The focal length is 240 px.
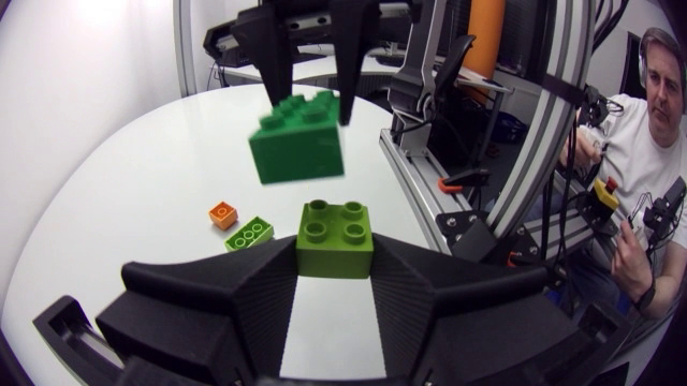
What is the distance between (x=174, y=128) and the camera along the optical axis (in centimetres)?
59.8

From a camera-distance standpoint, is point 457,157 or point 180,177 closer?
point 180,177

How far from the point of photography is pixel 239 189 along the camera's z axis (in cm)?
40.0

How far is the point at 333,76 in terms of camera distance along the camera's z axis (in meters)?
1.116

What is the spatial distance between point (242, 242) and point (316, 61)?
131.2 cm

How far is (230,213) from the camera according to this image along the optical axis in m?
0.321

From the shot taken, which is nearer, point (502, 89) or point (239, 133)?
point (239, 133)

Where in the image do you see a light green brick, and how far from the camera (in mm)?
(336, 238), 102 mm

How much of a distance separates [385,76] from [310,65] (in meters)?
0.447

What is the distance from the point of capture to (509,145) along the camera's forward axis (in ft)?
7.112

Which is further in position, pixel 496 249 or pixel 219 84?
pixel 219 84

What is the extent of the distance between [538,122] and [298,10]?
0.215 m

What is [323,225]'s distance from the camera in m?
0.104

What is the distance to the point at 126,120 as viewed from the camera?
0.694 metres

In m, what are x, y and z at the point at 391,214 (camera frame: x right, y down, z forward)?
(0.092, 0.063, 0.368)

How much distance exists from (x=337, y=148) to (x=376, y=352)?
0.759 ft

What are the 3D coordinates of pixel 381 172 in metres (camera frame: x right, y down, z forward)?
(0.095, -0.004, 0.461)

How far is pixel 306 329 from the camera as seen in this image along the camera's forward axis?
8.72 inches
